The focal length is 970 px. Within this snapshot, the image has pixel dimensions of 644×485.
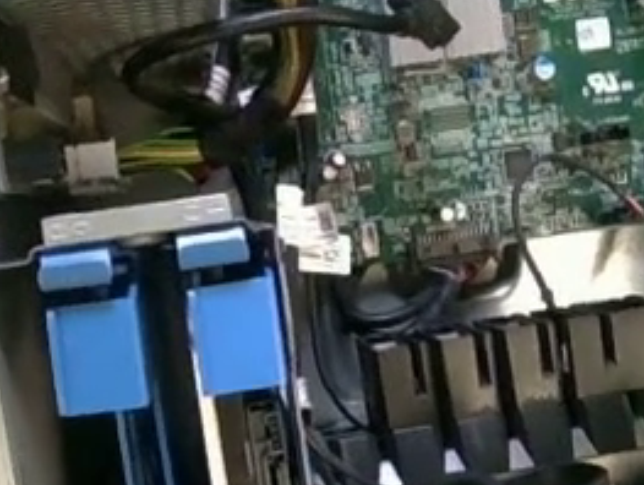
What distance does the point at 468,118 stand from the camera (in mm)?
373

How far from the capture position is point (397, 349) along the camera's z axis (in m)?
0.298

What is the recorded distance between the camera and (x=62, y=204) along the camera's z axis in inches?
10.47

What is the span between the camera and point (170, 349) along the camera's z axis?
0.255m

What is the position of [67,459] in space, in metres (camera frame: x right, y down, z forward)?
(-0.073, 0.062, 0.268)

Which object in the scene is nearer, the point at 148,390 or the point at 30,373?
the point at 148,390

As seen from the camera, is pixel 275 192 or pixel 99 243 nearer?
pixel 99 243

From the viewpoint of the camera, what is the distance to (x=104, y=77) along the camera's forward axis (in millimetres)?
342

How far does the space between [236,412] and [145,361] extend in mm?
26

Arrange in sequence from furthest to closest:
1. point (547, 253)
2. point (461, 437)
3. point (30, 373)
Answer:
1. point (547, 253)
2. point (461, 437)
3. point (30, 373)

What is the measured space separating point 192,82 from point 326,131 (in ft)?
0.176

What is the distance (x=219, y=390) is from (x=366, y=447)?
82mm

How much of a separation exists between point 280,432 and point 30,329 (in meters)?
0.069

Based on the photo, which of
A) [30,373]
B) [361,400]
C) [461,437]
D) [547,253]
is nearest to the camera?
[30,373]

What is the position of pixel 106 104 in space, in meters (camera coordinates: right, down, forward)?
(-0.080, -0.051, 0.354)

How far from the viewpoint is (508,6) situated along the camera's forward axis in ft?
1.232

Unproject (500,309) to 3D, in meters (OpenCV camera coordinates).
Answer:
(0.070, 0.027, 0.382)

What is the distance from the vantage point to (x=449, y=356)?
0.299 m

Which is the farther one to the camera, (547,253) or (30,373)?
(547,253)

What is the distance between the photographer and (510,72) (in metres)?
0.376

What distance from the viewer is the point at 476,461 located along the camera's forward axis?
29.6cm

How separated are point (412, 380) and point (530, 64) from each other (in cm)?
14.5
